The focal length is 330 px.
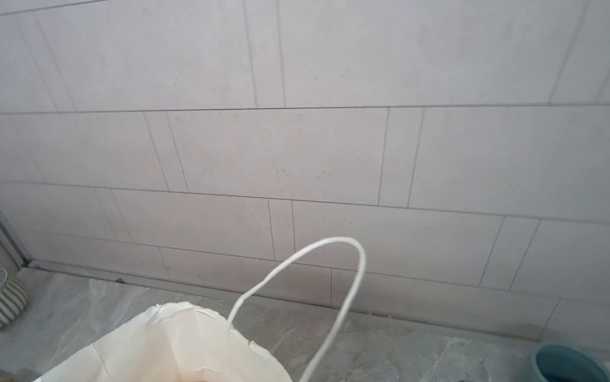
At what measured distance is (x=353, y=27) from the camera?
374mm

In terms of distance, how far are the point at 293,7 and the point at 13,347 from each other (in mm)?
695

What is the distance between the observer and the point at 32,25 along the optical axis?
0.424m

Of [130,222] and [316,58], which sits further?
[130,222]

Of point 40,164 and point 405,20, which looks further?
point 40,164

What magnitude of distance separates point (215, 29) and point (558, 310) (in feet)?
1.923

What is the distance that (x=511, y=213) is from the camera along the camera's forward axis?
456 mm

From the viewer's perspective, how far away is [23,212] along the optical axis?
63.9cm

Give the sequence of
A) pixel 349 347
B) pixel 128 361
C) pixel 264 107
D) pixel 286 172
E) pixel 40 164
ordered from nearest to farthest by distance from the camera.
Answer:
pixel 128 361
pixel 264 107
pixel 286 172
pixel 349 347
pixel 40 164

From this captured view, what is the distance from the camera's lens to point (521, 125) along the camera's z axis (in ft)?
1.311

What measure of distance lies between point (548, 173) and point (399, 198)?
156 millimetres

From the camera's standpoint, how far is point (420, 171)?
0.448m

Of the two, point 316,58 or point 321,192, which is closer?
point 316,58

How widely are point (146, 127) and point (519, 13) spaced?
45.5 centimetres

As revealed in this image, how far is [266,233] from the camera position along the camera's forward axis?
1.800 feet

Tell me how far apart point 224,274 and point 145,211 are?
7.34 inches

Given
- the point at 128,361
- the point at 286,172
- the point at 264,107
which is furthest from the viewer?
the point at 286,172

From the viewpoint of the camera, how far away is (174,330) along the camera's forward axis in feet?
0.926

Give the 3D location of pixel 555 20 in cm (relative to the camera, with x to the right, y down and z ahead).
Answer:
(21.8, -14.0, 34.7)

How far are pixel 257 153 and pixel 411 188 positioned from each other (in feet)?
0.693

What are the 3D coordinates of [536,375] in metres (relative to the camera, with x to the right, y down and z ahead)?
(0.268, 0.205, 0.423)

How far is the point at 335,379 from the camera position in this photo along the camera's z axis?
1.559 ft

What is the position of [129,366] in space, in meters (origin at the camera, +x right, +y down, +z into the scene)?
(-0.154, 0.143, 0.262)
